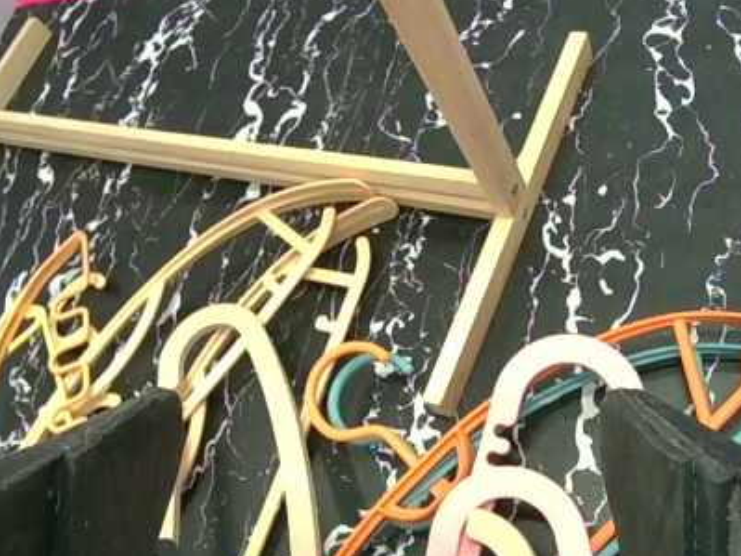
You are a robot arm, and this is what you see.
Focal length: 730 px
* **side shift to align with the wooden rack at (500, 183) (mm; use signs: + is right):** 52
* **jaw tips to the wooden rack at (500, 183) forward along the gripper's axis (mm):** 244
